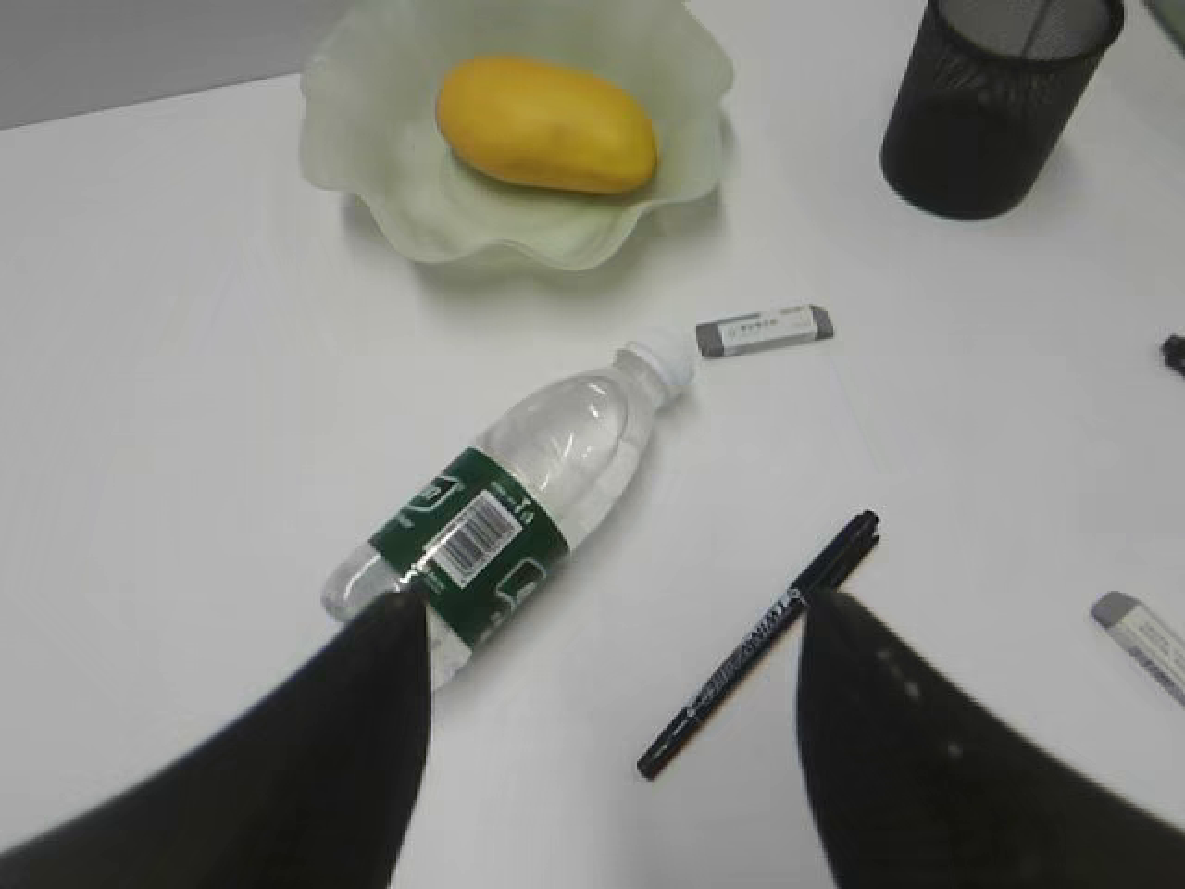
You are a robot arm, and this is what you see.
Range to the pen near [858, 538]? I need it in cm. The camera is 36.7 centimetres from the pen near [858, 538].
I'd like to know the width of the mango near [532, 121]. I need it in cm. About 5.7 centimetres, judging by the image.
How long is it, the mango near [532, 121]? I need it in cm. Estimated 10.9 centimetres.
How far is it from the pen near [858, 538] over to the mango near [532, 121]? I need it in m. Roughly 0.240 metres in a straight line.
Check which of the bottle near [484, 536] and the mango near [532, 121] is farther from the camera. The mango, I'd say.
